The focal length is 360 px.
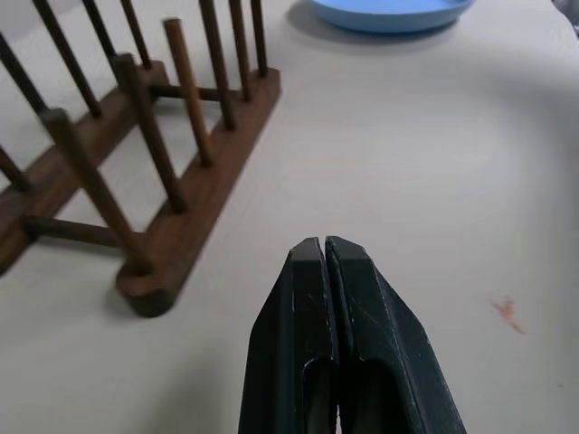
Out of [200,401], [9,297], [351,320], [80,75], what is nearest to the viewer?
[351,320]

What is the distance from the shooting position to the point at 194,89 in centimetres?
17.4

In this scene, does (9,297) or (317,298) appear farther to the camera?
(9,297)

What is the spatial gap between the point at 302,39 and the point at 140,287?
1.015ft

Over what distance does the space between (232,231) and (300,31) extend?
10.92 inches

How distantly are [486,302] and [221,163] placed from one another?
0.155 metres

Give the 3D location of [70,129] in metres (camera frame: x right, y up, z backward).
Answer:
(-0.071, 0.028, -0.113)

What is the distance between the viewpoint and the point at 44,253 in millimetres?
193

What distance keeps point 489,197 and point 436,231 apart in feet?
0.148

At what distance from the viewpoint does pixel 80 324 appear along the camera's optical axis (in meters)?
0.163

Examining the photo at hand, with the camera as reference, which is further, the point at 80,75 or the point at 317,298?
the point at 80,75

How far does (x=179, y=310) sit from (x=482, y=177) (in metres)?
0.188

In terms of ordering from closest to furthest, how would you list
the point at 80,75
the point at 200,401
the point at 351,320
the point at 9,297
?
1. the point at 351,320
2. the point at 200,401
3. the point at 9,297
4. the point at 80,75

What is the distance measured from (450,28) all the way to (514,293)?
1.057ft

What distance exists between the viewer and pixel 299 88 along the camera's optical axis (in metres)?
0.301

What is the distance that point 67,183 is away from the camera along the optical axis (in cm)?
21.4

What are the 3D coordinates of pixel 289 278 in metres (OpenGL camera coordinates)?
(0.000, -0.012, -0.074)

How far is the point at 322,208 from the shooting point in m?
0.204

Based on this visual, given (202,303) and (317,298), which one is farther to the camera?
(202,303)

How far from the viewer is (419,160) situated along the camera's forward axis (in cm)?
22.8

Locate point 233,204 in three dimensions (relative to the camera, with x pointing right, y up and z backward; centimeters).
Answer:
(-3.3, 0.8, -21.2)

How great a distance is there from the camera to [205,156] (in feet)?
0.665

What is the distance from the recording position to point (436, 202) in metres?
0.202
